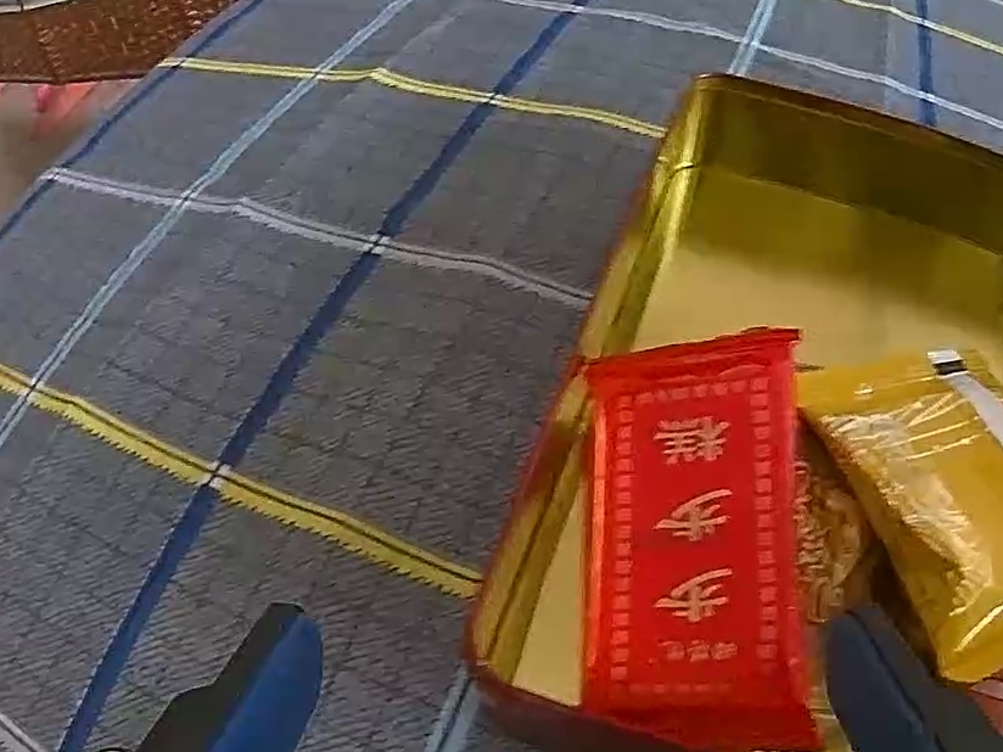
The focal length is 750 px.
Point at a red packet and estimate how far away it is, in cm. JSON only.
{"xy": [695, 652], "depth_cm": 16.6}
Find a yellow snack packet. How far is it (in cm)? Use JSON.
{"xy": [973, 505], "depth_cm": 16.8}
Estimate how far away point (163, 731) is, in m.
0.073
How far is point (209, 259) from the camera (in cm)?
27.4
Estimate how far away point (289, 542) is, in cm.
20.8
